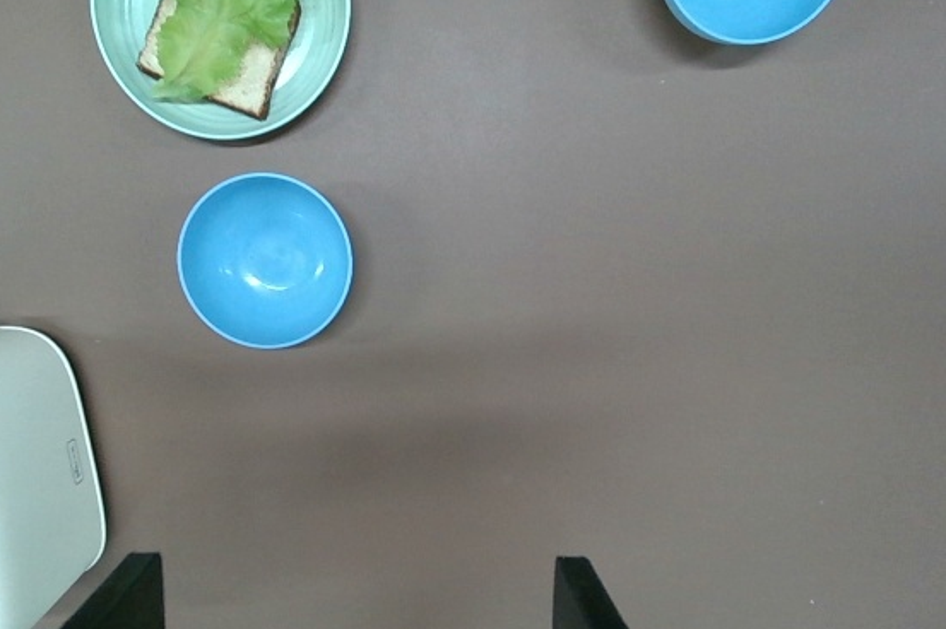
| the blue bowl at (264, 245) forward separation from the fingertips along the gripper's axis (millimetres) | 393 |
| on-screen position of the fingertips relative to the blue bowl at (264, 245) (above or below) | below |
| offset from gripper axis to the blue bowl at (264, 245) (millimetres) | left 106 / up 90 |
